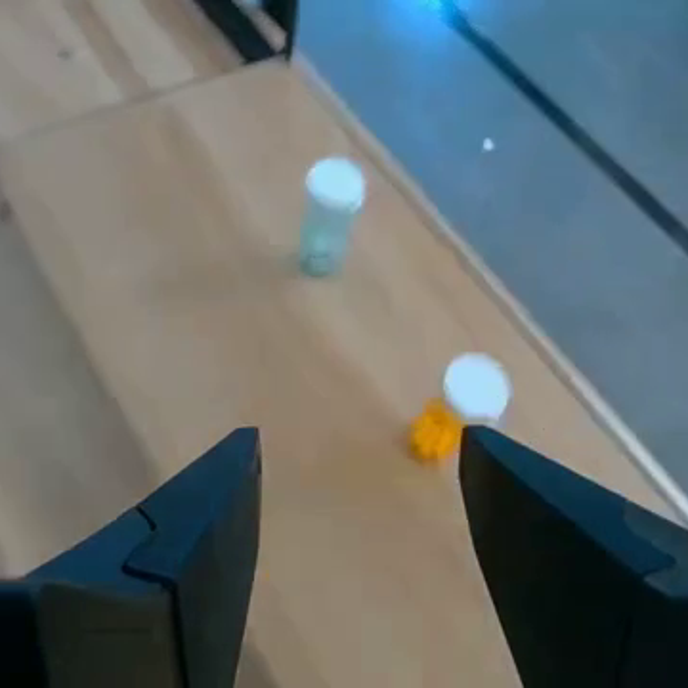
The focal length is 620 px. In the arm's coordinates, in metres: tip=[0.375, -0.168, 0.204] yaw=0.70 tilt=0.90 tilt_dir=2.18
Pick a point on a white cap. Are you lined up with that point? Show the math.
White cap: pixel (476, 383)
Going straight down, the gripper lands at: (288, 597)
Offset right in the picture ≈ 0.066 m
Offset up in the picture ≈ 0.070 m
Picture right, in the arm's axes = (cos(yaw), sin(yaw)) = (cos(0.70), sin(0.70)) = (0.765, 0.644)
Picture up, in the arm's axes = (-sin(yaw), cos(yaw)) = (-0.644, 0.765)
Move = offset right × picture right + offset up × picture up = 0.066 × (0.765, 0.644) + 0.070 × (-0.644, 0.765) = (0.005, 0.096) m
Target = tip + move = (0.375, -0.168) + (0.005, 0.096) = (0.380, -0.072) m
Distance to move = √(0.005² + 0.096²) = 0.096 m
Lined up (within 0.02 m)? 0.096 ≥ 0.02, so no
